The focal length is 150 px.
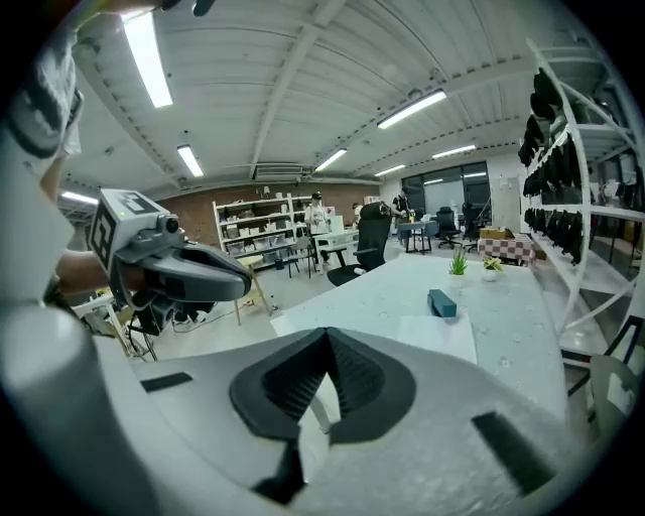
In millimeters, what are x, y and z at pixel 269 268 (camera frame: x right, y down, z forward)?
(-1525, 429, 4074)

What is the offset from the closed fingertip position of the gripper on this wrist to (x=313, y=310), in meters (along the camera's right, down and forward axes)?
(-0.024, 0.118, 0.325)

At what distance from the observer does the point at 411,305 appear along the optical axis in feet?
1.204

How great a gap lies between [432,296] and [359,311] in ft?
0.635

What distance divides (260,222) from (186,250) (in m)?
4.358

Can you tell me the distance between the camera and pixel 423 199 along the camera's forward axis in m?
4.717

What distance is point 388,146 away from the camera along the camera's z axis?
3437mm

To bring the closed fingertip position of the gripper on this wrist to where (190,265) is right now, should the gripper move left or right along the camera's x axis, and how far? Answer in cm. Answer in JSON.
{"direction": "left", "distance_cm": 11.5}

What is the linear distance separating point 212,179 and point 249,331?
169.73 inches

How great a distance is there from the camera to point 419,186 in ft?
15.512

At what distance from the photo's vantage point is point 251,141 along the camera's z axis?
2.524 metres

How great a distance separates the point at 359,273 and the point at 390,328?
3.990 ft

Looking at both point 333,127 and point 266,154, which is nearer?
point 333,127

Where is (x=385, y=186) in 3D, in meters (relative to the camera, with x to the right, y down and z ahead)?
(2.389, -2.591, 5.413)

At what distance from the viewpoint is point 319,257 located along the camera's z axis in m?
3.026

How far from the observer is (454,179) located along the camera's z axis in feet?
12.399

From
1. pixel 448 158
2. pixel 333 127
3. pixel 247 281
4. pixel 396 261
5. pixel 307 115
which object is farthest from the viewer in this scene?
pixel 448 158

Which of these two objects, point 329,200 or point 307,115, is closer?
point 307,115

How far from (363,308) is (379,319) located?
0.212 ft

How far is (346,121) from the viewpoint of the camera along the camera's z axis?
233.3 centimetres

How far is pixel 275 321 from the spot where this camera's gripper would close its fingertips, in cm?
34.8

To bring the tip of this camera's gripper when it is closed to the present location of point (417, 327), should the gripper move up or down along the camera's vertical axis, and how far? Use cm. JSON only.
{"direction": "down", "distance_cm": 11.1}

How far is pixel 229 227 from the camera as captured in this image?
3.461 metres

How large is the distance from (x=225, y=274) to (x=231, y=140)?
358.5 centimetres

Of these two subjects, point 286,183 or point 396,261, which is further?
point 286,183

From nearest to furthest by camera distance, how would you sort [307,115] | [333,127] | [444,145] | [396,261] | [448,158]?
[396,261]
[307,115]
[333,127]
[444,145]
[448,158]

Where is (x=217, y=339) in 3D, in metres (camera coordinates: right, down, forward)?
(-1.216, 0.978, 1.376)
